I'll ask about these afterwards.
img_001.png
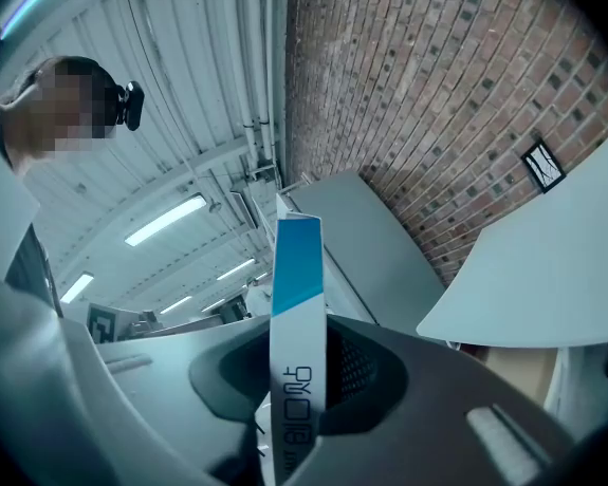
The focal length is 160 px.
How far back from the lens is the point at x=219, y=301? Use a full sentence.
The point at x=219, y=301 is at a depth of 14.2 feet.
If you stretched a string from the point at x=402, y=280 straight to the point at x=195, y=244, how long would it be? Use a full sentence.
As the crow flies, the point at x=402, y=280 to the point at x=195, y=244 is 11.7 feet.
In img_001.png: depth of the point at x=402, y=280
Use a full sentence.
The point at x=402, y=280 sits 2.5 feet from the camera.
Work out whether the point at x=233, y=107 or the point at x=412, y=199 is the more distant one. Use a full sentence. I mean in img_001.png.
Of the point at x=233, y=107 and the point at x=412, y=199, the one with the larger depth is the point at x=233, y=107.
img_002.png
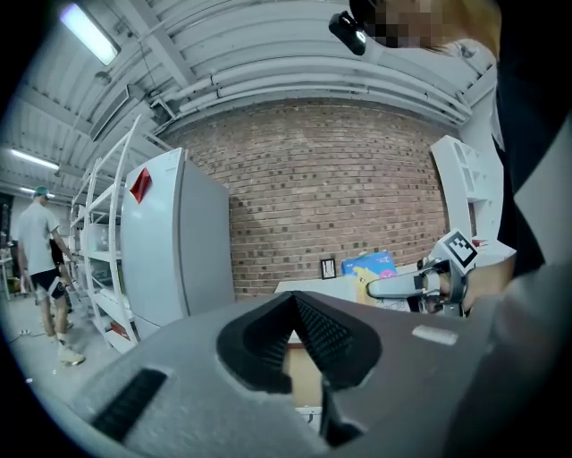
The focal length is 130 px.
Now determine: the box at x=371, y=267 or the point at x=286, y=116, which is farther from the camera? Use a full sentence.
Between the box at x=371, y=267 and the point at x=286, y=116, the one lying at greater depth is the point at x=286, y=116.
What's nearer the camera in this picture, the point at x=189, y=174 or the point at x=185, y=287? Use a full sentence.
Between the point at x=189, y=174 and the point at x=185, y=287, the one closer to the camera is the point at x=185, y=287.
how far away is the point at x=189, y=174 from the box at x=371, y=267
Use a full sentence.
In the real scene, the box at x=371, y=267 and the point at x=189, y=174 are separated by 2.7 feet, point to point.
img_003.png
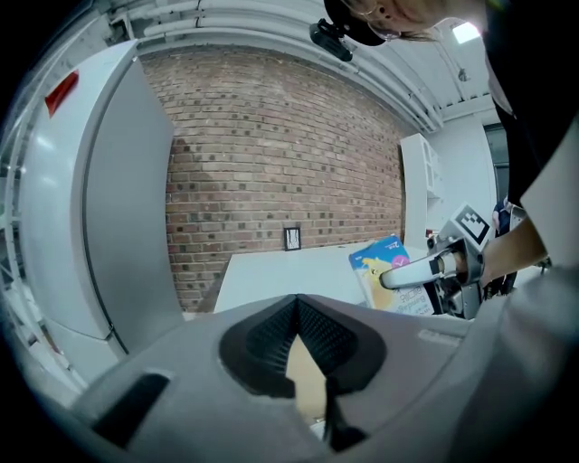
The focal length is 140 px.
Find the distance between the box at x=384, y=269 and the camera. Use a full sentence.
The box at x=384, y=269 has a depth from the camera of 0.6 feet.
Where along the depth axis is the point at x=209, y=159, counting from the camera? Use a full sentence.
The point at x=209, y=159 has a depth from the camera of 2.3 feet.
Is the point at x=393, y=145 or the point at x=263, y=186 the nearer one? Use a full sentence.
Depth-wise, of the point at x=393, y=145 and the point at x=263, y=186, the nearer is the point at x=263, y=186.
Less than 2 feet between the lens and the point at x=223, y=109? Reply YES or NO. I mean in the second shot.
NO
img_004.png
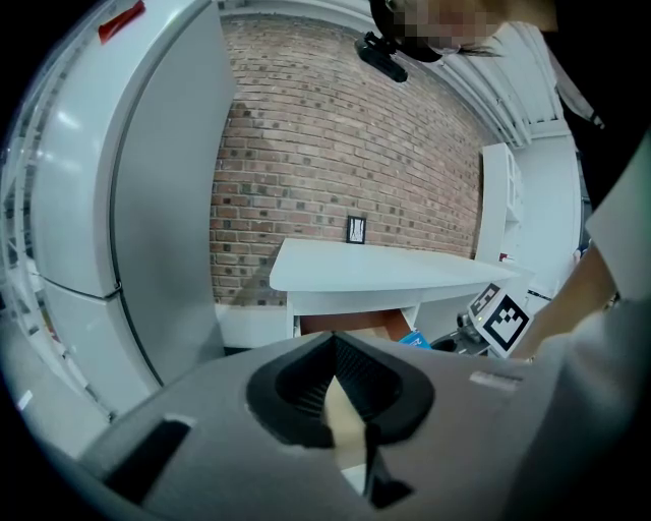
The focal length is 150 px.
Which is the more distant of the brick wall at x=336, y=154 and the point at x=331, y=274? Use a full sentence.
Seen from the camera, of the brick wall at x=336, y=154 and the point at x=331, y=274 the further one is the brick wall at x=336, y=154.
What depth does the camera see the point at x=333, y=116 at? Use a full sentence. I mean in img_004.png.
The estimated depth of the point at x=333, y=116 from the camera is 2.2 feet.
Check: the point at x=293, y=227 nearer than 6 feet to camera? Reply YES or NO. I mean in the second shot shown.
YES
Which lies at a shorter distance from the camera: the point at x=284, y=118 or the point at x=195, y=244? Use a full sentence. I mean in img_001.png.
In the comparison between the point at x=284, y=118 and the point at x=195, y=244, the closer to the camera is the point at x=284, y=118.
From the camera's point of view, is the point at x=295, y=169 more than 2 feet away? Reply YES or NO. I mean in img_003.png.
YES
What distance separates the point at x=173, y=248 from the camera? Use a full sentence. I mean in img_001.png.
The camera is separated from the point at x=173, y=248 by 8.6 feet.
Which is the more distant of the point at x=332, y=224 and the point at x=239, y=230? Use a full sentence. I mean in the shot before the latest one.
Of the pair the point at x=332, y=224 and the point at x=239, y=230, the one farther out is the point at x=332, y=224.
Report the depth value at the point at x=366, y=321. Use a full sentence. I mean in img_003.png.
Along the camera's viewing axis, the point at x=366, y=321 is 0.2 feet out.
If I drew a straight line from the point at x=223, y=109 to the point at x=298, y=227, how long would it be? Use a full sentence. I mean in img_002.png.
The 3D distance between the point at x=223, y=109 and the point at x=298, y=227 comes to 5.3 feet.
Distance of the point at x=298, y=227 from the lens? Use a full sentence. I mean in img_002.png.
The estimated depth of the point at x=298, y=227 from the camera is 3.4 feet.
